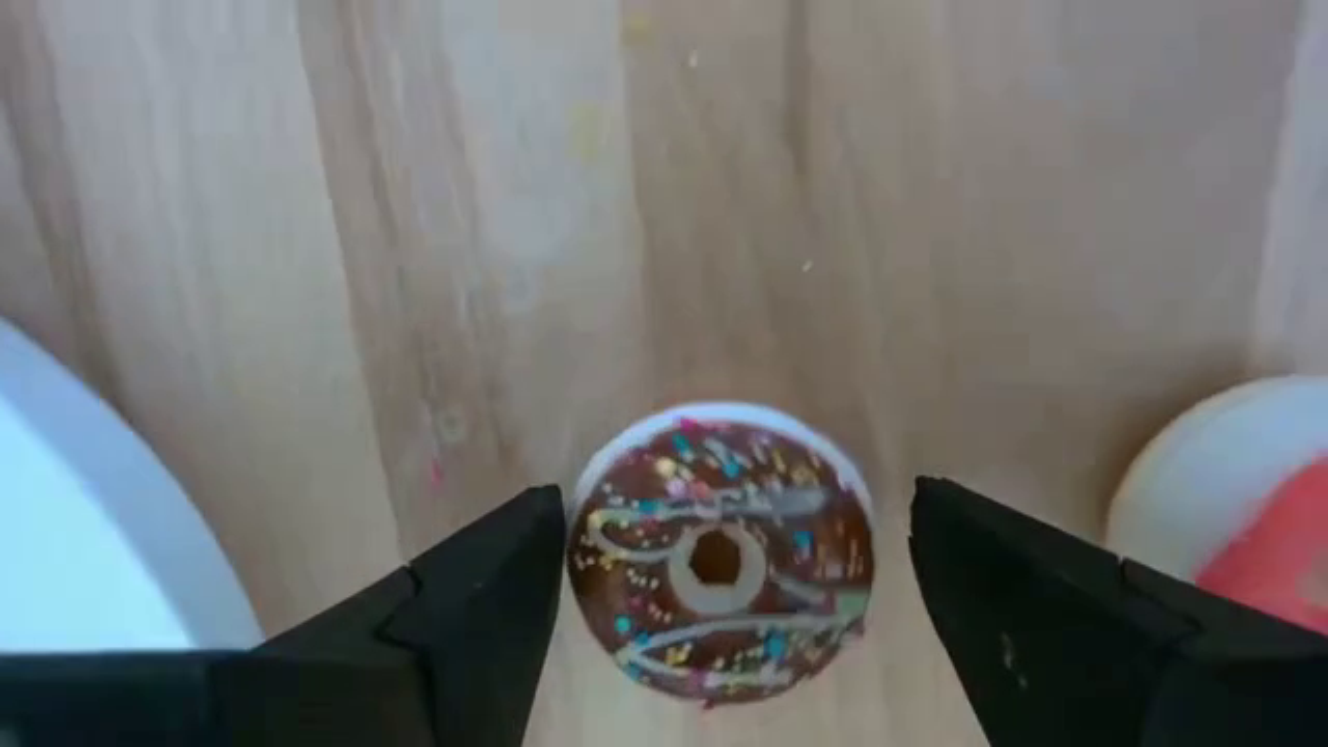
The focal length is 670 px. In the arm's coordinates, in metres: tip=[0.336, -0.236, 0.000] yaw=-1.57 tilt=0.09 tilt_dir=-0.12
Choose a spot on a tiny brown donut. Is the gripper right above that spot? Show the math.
Tiny brown donut: pixel (718, 559)
Going straight down, the gripper lands at: (731, 497)
Gap right in the picture ≈ -0.003 m
Gap up in the picture ≈ -0.003 m
Picture right, in the arm's axes = (cos(yaw), sin(yaw)) = (cos(-1.57), sin(-1.57)) = (0.001, -1.000)
Picture up, in the arm's axes = (-sin(yaw), cos(yaw)) = (1.000, 0.001)
Move = gap right * picture right + gap up * picture up = -0.003 * (0.001, -1.000) + (-0.003) * (1.000, 0.001) = (-0.003, 0.003) m
Goal = tip + move = (0.336, -0.236) + (-0.003, 0.003) = (0.333, -0.233) m
Length of the move = sqrt((-0.003)^2 + 0.003^2) = 0.004 m
Lined up (within 0.02 m)? 0.004 < 0.02, so yes
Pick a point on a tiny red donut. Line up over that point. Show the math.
Tiny red donut: pixel (1270, 544)
Going straight down, the gripper lands at: (731, 497)
Gap right in the picture ≈ 0.074 m
Gap up in the picture ≈ 0.000 m
Picture right, in the arm's axes = (cos(yaw), sin(yaw)) = (cos(-1.57), sin(-1.57)) = (0.001, -1.000)
Picture up, in the arm's axes = (-sin(yaw), cos(yaw)) = (1.000, 0.001)
Move = gap right * picture right + gap up * picture up = 0.074 * (0.001, -1.000) + 0.000 * (1.000, 0.001) = (0.000, -0.074) m
Goal = tip + move = (0.336, -0.236) + (0.000, -0.074) = (0.336, -0.310) m
Length of the move = sqrt(0.000^2 + (-0.074)^2) = 0.074 m
Lined up already (within 0.02 m)? 0.074 >= 0.02, so no
